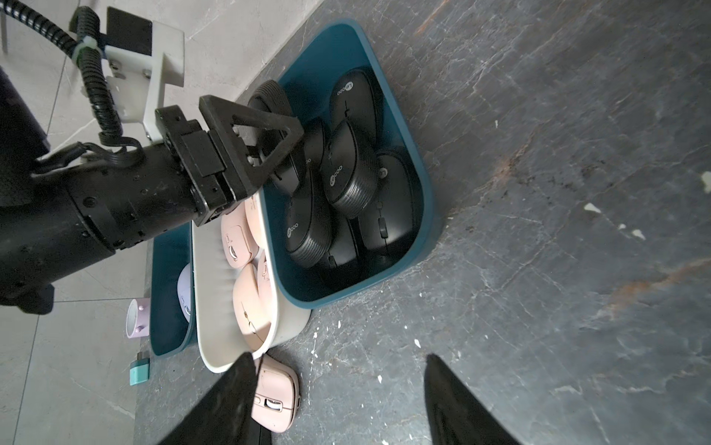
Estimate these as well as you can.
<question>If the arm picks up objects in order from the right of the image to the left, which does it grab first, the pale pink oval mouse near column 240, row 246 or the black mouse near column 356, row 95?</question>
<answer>the black mouse</answer>
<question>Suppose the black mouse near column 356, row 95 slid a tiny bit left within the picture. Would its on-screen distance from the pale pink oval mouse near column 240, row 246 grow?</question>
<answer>no</answer>
